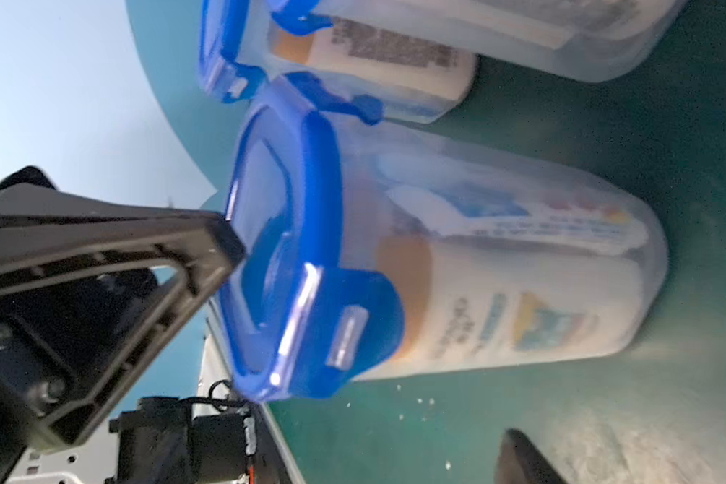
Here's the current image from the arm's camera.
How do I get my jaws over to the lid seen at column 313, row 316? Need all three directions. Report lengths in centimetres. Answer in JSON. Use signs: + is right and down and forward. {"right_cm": -0.5, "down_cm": -1.2, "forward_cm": 2.8}
